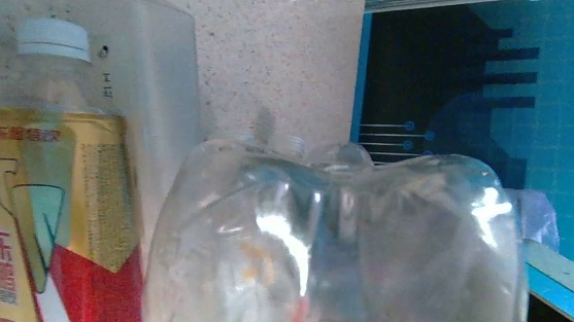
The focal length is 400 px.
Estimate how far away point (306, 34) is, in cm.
52.7
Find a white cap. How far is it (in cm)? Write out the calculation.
Position in the image: (41, 36)
Edge pixels: (53, 55), (56, 19)
Span in the image = √((56 - 53)² + (55 - 19)²) = 36 px
Physical span ≈ 1.7 cm
Distance from the camera = focal length · physical span / span in the image = 400 · 1.7 / 36 = 18.9 cm
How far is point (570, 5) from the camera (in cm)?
66.8
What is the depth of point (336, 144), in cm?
66.5
